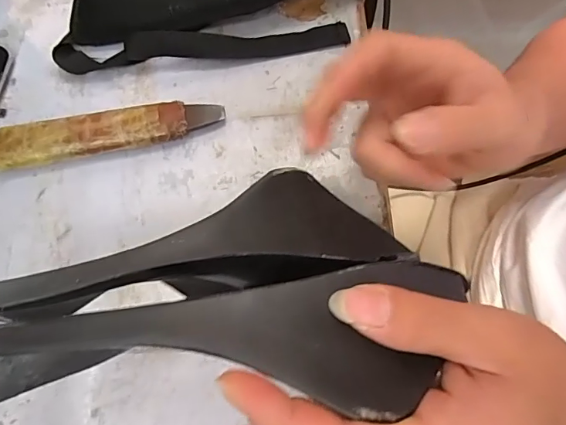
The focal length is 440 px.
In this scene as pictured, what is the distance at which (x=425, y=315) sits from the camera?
180 mm

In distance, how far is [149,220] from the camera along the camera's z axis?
13.14 inches

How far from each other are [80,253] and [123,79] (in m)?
0.161

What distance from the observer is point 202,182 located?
0.345 m

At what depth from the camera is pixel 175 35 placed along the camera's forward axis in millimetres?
363

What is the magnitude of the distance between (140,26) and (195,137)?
0.121 metres

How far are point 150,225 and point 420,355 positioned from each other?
0.225 meters

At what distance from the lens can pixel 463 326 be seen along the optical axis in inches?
7.06

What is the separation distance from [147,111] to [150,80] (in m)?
0.044

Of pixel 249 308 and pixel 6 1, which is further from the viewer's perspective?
pixel 6 1

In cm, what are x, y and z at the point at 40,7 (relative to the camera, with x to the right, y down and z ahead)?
(-24.3, -20.5, 41.0)

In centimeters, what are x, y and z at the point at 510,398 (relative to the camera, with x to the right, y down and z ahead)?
(8.1, 6.6, 16.6)

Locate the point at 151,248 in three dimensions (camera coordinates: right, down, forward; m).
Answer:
(-0.063, 0.016, 0.204)

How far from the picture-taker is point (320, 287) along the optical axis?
186 millimetres

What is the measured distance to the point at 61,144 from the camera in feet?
1.105

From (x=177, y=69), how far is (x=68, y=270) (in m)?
0.244

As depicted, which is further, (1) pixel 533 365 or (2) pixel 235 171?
(2) pixel 235 171

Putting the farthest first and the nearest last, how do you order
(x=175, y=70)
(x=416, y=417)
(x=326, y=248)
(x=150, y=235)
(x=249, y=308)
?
(x=175, y=70) → (x=150, y=235) → (x=326, y=248) → (x=249, y=308) → (x=416, y=417)

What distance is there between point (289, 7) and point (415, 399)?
0.362 metres

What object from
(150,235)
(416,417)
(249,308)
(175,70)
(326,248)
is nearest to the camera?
(416,417)

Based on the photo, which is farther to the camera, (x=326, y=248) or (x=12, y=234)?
(x=12, y=234)

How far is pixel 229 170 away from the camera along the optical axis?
350 millimetres

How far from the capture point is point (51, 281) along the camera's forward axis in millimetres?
190
